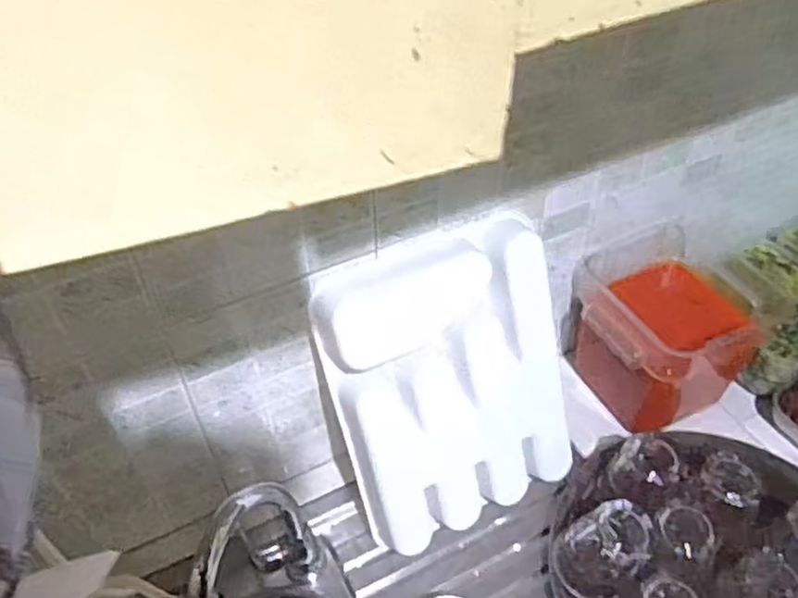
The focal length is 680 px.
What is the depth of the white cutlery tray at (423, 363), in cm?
70.4
